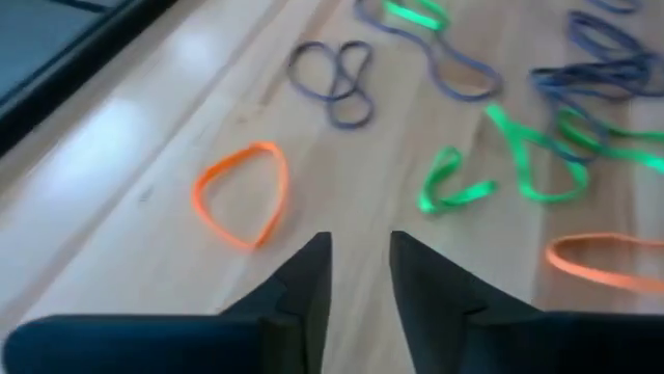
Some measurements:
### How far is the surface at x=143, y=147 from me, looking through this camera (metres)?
Approximately 0.21 m.

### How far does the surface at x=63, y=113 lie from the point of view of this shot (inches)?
The camera is 9 in from the surface at x=63, y=113.

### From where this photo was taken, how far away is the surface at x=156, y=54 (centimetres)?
Looks like 26 cm.

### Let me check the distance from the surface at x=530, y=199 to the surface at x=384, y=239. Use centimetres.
8 cm or so.

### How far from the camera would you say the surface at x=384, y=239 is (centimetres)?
Somewhere near 17 cm.

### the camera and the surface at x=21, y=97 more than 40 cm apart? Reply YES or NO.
NO

